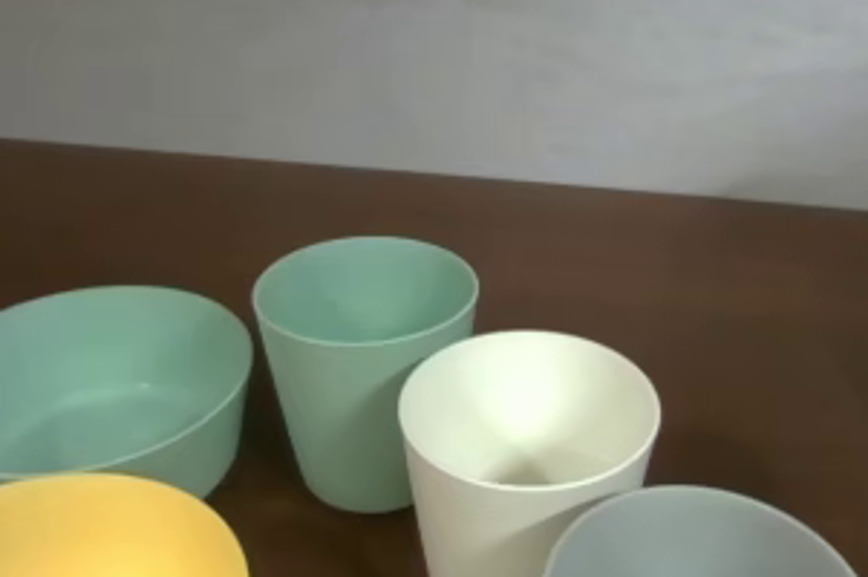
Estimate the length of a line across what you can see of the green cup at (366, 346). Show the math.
Real span ≈ 10.4 cm
Opposite edges: (366, 238), (366, 512)
Span in the image = 512 − 238 = 274 px
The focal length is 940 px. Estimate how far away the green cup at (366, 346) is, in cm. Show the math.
Distance = focal length × real span / span in the image = 940 × 10.4 / 274 = 35.7 cm
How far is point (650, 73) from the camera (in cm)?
58.6
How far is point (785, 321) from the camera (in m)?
0.487
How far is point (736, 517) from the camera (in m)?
0.245
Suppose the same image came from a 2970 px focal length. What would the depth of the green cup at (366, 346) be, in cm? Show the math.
Distance = focal length × real span / span in the image = 2970 × 10.4 / 274 = 112.7 cm
